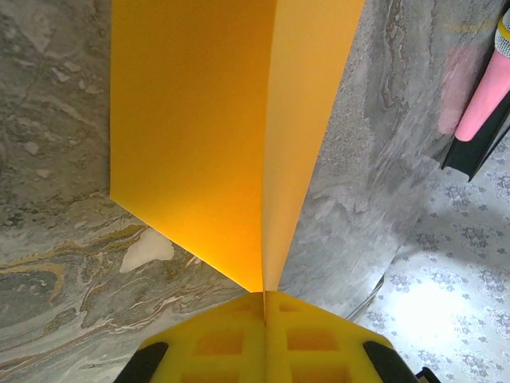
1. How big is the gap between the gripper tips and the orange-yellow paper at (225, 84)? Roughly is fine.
6 cm
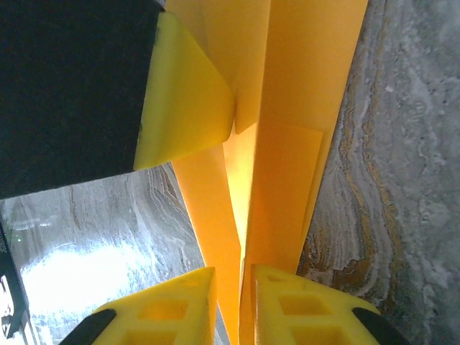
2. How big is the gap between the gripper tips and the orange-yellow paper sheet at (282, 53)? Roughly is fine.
8 cm
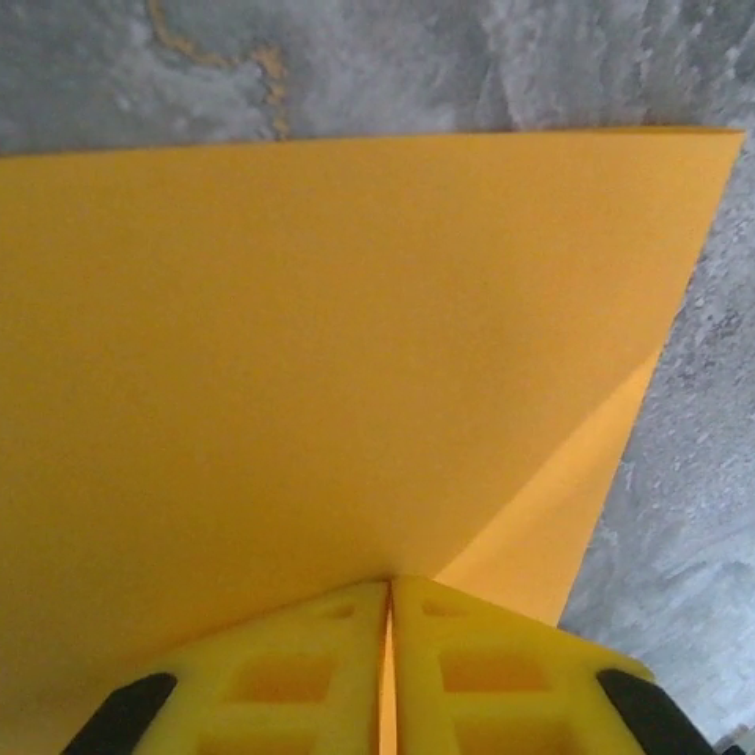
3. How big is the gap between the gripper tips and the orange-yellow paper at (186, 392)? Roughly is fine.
5 cm
